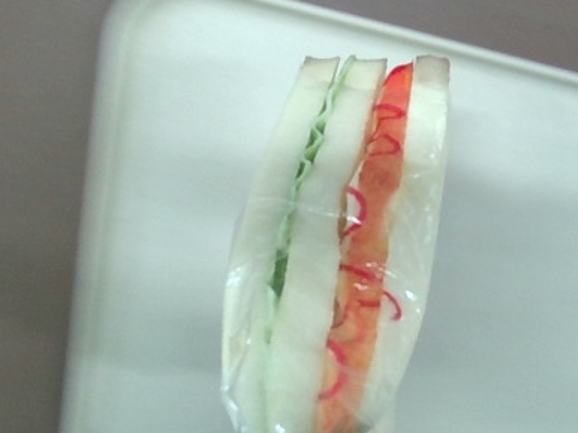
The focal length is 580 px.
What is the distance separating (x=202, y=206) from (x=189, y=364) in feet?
0.281

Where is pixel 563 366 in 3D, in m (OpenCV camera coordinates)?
(0.147, 0.080, 0.293)

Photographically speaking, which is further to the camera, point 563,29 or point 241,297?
point 563,29

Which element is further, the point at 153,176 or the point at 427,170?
the point at 153,176

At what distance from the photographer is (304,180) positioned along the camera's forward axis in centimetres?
12.6

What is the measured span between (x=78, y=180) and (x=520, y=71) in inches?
8.37

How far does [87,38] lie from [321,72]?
0.528ft

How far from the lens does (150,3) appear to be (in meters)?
0.264

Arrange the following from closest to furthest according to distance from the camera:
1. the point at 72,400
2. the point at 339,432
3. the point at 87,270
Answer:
the point at 339,432
the point at 87,270
the point at 72,400

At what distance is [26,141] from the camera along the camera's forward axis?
285mm

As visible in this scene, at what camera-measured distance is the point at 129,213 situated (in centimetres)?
28.8

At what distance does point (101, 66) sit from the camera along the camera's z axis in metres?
0.273

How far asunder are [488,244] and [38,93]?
8.77 inches

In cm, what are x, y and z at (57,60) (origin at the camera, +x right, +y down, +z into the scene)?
(-10.2, -6.9, 27.4)

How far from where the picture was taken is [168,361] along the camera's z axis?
0.308 m

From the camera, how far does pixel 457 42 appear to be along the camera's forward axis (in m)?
0.257

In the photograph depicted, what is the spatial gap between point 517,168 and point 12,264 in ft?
0.822

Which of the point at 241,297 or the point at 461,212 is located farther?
the point at 461,212

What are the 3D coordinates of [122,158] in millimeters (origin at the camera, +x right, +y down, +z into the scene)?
(-77, -27, 282)

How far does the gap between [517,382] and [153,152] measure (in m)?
0.220

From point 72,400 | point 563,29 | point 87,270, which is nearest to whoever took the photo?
point 563,29

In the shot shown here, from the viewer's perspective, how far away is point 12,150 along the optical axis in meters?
0.286

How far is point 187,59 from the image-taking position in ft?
0.879
